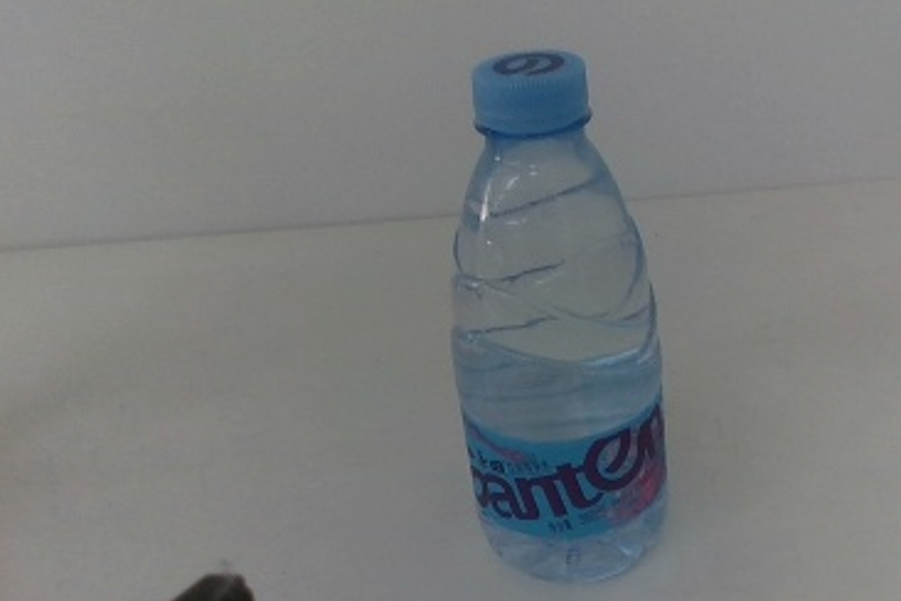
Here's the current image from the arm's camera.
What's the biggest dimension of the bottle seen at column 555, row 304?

Roughly 0.165 m at its longest.

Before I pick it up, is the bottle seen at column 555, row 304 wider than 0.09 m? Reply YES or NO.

NO

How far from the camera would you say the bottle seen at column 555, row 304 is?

0.316 m.

